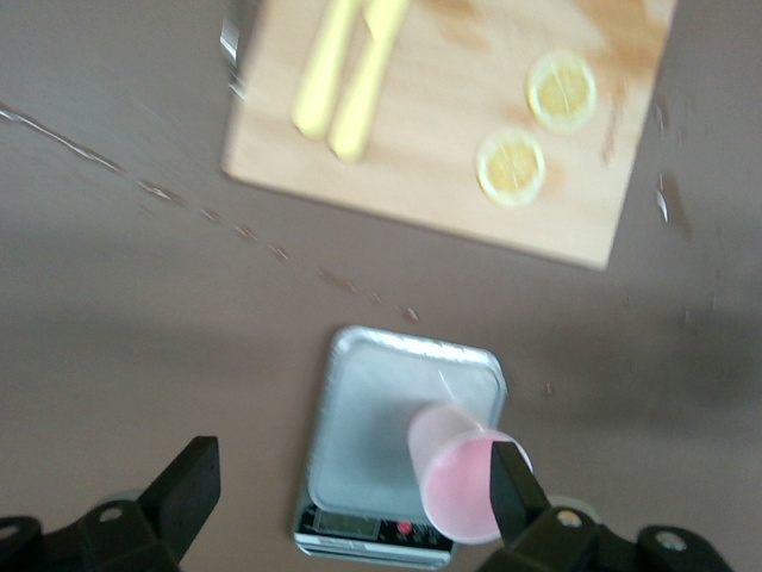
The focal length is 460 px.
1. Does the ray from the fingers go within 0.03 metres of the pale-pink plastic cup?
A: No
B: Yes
A: No
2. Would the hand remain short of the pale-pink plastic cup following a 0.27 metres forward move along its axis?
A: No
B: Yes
A: No
